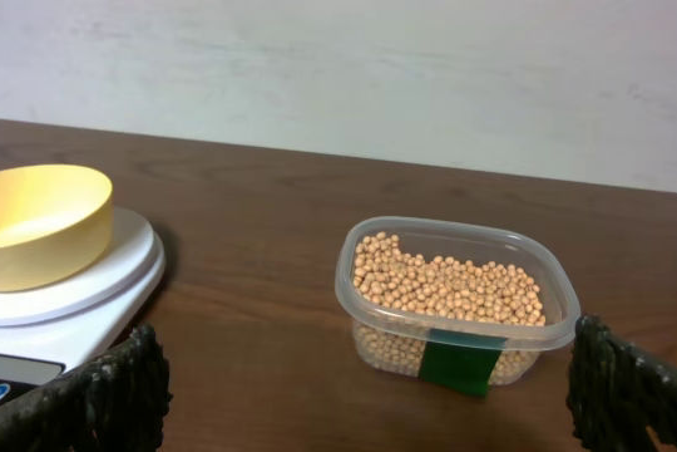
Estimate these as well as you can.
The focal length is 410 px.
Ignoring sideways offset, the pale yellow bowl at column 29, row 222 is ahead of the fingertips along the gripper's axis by 23 centimeters.
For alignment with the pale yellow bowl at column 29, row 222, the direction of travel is left.
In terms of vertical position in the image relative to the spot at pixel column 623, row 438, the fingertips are further up.
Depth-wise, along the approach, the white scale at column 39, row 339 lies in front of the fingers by 14 centimeters.
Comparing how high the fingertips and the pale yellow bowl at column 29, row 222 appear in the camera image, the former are lower.
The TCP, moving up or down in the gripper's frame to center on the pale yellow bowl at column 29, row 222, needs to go 7 centimeters down.
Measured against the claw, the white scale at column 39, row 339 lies left.
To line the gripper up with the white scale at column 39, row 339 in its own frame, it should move 21 centimeters left and 11 centimeters down.
